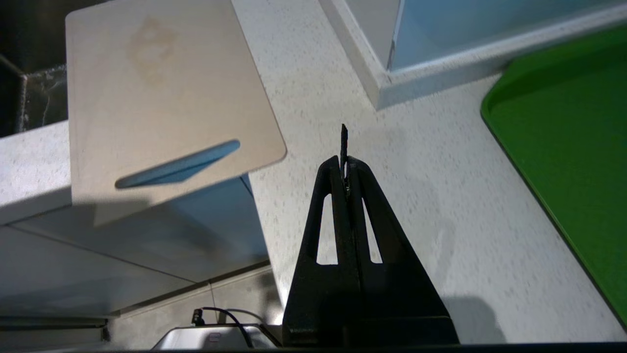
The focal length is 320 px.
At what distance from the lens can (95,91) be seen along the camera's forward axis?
0.419 m

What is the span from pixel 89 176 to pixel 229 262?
58.8cm

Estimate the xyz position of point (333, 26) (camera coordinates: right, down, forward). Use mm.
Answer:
(26, -215, 447)

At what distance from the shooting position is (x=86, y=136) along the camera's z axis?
0.390 meters

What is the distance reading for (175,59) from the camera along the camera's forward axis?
438 millimetres

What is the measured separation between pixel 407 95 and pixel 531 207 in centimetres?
18.5

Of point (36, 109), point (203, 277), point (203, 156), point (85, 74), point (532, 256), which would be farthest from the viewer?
point (203, 277)

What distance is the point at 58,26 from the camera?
68.3cm

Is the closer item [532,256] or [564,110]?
[532,256]

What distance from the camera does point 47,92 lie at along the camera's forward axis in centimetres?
72.2

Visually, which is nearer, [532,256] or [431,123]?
[532,256]

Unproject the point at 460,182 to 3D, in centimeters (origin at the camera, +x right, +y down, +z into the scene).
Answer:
(16.1, 0.5, 34.9)

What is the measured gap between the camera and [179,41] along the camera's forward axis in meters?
0.453

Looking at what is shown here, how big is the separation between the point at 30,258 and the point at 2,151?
0.716 ft

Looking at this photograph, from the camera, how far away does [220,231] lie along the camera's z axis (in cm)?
65.6

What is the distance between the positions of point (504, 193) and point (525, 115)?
0.364ft

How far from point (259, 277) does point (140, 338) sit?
432 millimetres

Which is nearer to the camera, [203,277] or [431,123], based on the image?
[431,123]

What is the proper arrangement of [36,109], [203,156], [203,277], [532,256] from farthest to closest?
[203,277]
[36,109]
[203,156]
[532,256]

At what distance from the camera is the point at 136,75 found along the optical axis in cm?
42.8

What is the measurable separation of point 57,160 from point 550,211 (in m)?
0.559

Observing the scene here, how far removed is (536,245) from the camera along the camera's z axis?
317 mm

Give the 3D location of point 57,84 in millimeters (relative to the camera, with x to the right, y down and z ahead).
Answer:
(-606, -219, 732)
